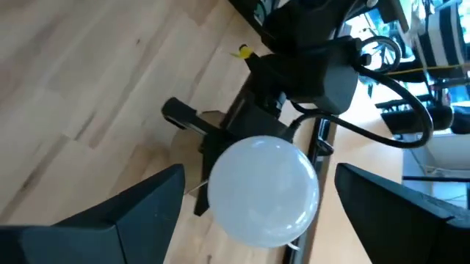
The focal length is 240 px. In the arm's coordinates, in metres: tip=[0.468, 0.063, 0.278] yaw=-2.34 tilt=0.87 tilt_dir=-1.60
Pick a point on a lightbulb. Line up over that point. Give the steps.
Lightbulb: pixel (262, 192)
Going straight down, the gripper lands at: (109, 174)
Gap right in the picture ≈ 0.018 m
Gap up in the picture ≈ -0.010 m
Picture right, in the arm's axes = (cos(yaw), sin(yaw)) = (cos(-2.34), sin(-2.34)) = (-0.696, -0.718)
Picture up, in the arm's axes = (-sin(yaw), cos(yaw)) = (0.718, -0.696)
Move = gap right × picture right + gap up × picture up = 0.018 × (-0.696, -0.718) + (-0.010) × (0.718, -0.696) = (-0.020, -0.006) m
Target = tip + move = (0.468, 0.063) + (-0.020, -0.006) = (0.448, 0.057) m
Length of the move = √((-0.020)² + (-0.006)²) = 0.021 m
Already lined up (within 0.02 m)? 0.021 ≥ 0.02, so no
